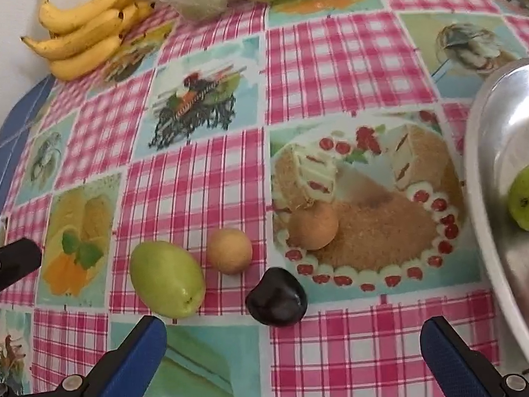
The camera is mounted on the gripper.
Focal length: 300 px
For the dark plum at x=277, y=297 to get to the green mango at x=166, y=271, it must be dragged across the image to the left.
Given the location of the green mango at x=166, y=271, the move that brings the small tan fruit at x=229, y=251 there in camera terms is 3 cm left, 1 cm down and 1 cm back.
